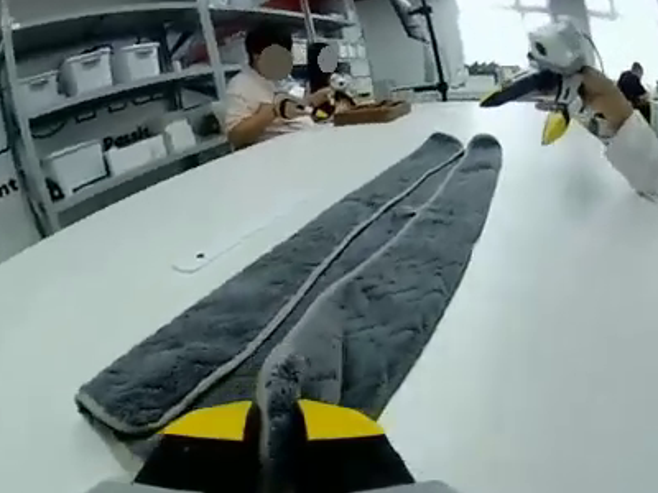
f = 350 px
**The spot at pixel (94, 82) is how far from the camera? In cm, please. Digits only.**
153.6

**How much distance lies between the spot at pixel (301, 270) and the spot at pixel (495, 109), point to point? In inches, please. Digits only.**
53.6

